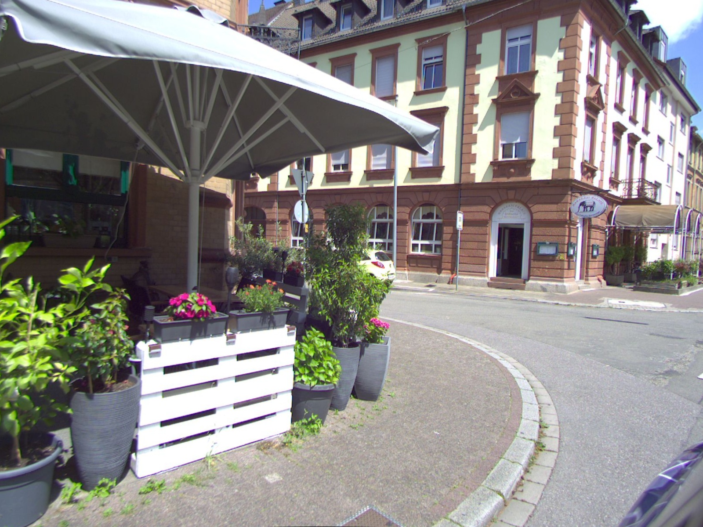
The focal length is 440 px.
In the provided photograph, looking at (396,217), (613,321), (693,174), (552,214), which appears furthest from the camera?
(693,174)

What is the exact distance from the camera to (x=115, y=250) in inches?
219

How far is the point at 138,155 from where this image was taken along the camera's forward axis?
5694 mm

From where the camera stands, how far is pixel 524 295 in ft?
52.3

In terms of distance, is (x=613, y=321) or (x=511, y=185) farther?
(x=511, y=185)

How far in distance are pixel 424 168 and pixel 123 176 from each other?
15682 millimetres

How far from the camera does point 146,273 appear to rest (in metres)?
5.77

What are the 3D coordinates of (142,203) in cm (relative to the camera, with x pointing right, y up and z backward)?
(-288, 80, -582)

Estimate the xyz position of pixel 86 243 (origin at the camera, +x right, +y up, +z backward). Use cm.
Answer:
(-337, 25, -532)

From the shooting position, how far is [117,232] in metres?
5.50

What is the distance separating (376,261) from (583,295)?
7.40 m

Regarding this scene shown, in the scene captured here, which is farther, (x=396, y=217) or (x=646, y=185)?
(x=646, y=185)

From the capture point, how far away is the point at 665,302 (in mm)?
14858

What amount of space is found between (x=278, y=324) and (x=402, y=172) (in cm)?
1498

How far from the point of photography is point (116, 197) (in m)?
5.75

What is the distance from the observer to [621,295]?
52.7 feet

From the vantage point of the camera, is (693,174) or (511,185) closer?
(511,185)

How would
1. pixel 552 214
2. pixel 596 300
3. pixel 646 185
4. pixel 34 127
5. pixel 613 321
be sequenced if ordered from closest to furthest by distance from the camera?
pixel 34 127, pixel 613 321, pixel 596 300, pixel 552 214, pixel 646 185

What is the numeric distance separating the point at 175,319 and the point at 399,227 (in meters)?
16.3

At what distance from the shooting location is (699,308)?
1411 centimetres

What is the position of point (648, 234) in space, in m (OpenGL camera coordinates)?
(17.03, 1.63, -26.34)

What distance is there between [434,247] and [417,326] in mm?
11561

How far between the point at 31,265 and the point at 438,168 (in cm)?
1690
